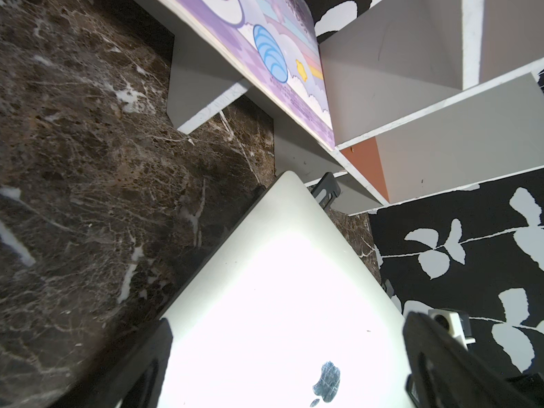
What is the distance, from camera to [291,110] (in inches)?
6.74

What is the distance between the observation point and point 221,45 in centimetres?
12.1

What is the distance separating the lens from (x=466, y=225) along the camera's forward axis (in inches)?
25.13

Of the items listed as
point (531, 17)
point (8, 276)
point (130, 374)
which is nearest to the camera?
point (130, 374)

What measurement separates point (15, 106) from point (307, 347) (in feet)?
0.860

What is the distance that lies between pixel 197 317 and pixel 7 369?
0.093 m

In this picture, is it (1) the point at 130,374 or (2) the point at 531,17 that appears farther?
(2) the point at 531,17

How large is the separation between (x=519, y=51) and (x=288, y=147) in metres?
0.256

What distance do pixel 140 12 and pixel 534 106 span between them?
535 mm

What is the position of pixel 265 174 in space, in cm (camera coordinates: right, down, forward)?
(-0.9, -4.3, 34.7)

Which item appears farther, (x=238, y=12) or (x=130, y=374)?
(x=238, y=12)

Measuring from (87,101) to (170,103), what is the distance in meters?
0.067

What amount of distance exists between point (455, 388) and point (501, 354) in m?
0.750

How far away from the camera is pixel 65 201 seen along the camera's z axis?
16.0 centimetres

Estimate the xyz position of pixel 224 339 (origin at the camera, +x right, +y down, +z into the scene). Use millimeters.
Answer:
(-31, 84, 158)

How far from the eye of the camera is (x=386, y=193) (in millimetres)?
419

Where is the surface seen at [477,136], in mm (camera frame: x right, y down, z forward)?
(336, -102, 360)

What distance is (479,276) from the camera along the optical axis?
1.962 feet

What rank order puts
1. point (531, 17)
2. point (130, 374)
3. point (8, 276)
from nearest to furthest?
point (130, 374) → point (8, 276) → point (531, 17)

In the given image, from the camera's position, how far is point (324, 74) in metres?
0.281

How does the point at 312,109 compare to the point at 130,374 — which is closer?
the point at 130,374

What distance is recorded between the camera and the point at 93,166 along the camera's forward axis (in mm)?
177

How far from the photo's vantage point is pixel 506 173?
12.98 inches
